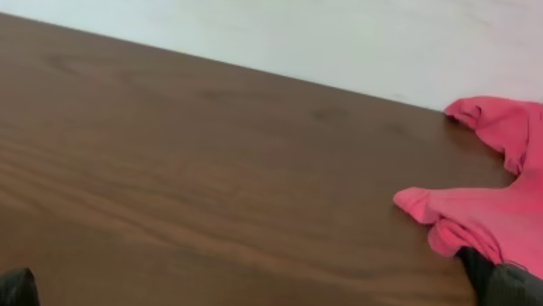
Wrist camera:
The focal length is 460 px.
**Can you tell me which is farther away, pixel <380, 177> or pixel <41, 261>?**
pixel <380, 177>

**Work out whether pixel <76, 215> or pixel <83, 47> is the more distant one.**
pixel <83, 47>

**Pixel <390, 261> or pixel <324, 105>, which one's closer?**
pixel <390, 261>

